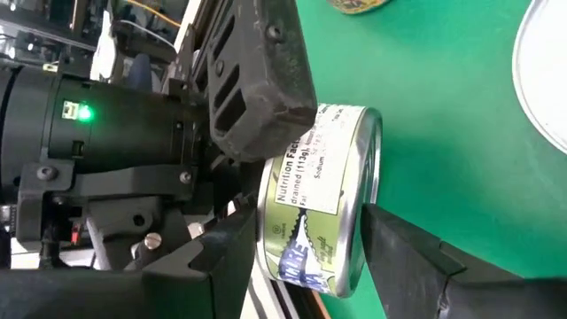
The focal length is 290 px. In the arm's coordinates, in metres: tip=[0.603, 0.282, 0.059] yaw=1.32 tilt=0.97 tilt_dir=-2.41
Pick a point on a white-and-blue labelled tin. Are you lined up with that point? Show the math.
White-and-blue labelled tin: pixel (315, 199)
Spot straight below the gripper: (312, 212)
Gap right in the image ≈ 0.009 m
Gap up in the image ≈ 0.004 m
Image right, in the arm's axes = (cos(yaw), sin(yaw)) = (cos(1.32), sin(1.32)) = (0.248, 0.969)
Image up, in the arm's axes = (-sin(yaw), cos(yaw)) = (-0.969, 0.248)
Move = gap right × image right + gap up × image up = 0.009 × (0.248, 0.969) + 0.004 × (-0.969, 0.248) = (-0.002, 0.010) m
New position = tip + move = (0.603, 0.282) + (-0.002, 0.010) = (0.601, 0.292) m
Length of the move = √((-0.002)² + 0.010²) = 0.010 m
Lined up (within 0.02 m)? 0.010 < 0.02, so yes
